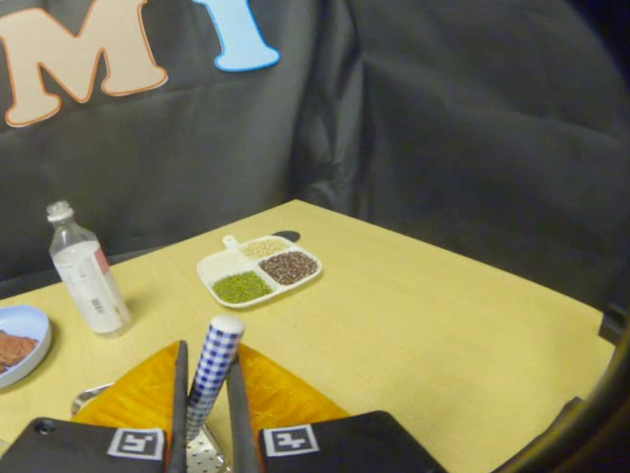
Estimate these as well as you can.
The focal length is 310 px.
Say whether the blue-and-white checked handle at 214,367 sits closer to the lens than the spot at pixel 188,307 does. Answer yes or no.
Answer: yes
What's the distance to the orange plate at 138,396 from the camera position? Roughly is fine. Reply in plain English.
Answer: Measured from the camera, the orange plate at 138,396 is 3 inches away.
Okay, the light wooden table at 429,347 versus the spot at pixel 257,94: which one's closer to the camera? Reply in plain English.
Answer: Between the light wooden table at 429,347 and the spot at pixel 257,94, the one closer to the camera is the light wooden table at 429,347.
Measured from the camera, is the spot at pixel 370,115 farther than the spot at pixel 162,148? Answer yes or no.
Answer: yes
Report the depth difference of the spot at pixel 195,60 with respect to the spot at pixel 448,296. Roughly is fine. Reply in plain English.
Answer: The depth of the spot at pixel 195,60 minus the depth of the spot at pixel 448,296 comes out to 9 inches.
